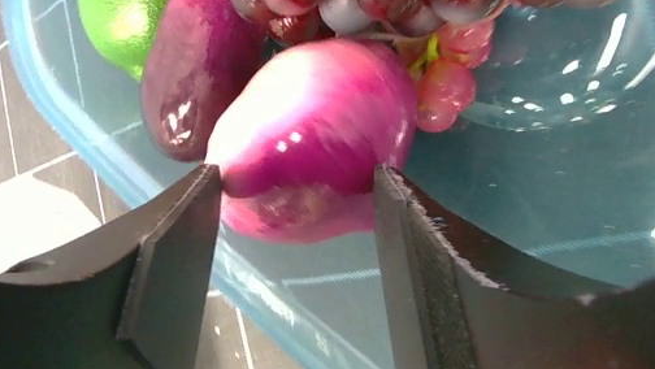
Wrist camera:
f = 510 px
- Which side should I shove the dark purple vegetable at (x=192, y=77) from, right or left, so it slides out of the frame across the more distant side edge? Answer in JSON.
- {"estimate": "left"}
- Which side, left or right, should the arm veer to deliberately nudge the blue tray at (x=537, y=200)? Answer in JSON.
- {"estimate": "right"}
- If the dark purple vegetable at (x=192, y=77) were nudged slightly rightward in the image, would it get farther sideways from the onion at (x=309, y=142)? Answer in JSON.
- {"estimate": "no"}
